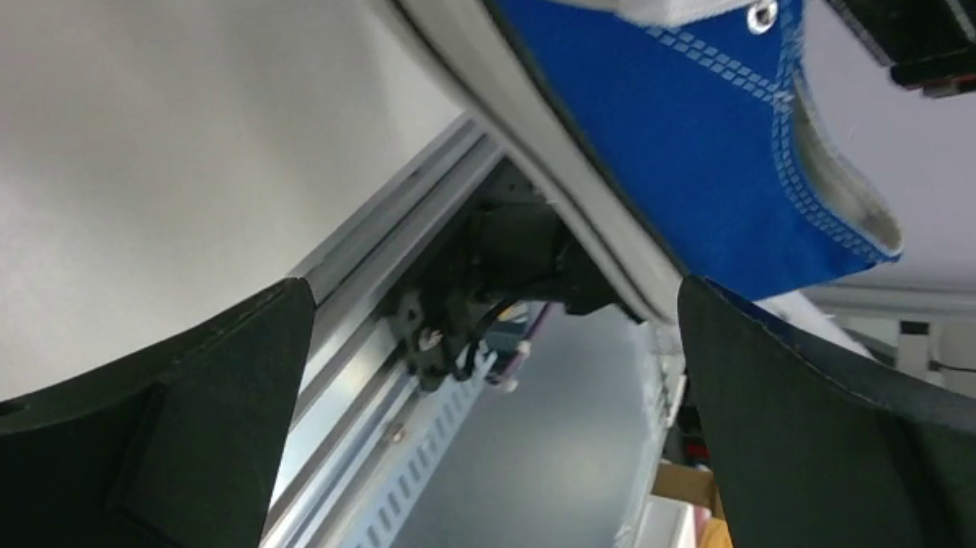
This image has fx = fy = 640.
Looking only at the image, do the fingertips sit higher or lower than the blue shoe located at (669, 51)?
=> lower
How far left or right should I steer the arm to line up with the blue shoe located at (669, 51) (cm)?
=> 4 right
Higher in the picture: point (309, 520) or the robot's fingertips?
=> the robot's fingertips
